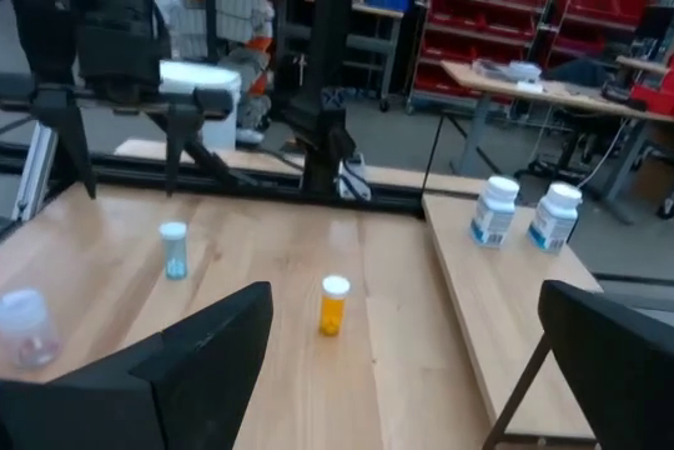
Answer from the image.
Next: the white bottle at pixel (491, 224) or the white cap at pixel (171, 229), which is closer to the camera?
the white cap
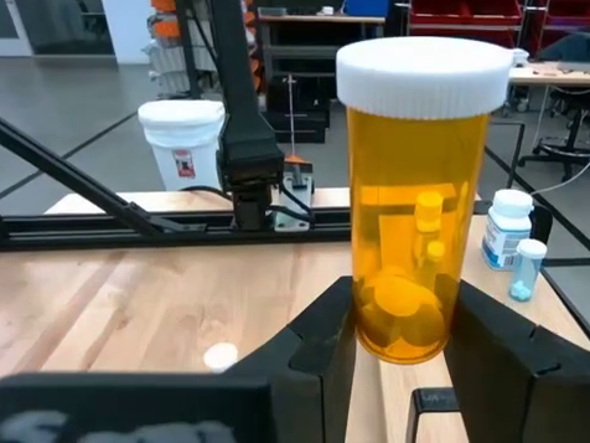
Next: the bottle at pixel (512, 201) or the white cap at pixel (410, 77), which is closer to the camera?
the white cap
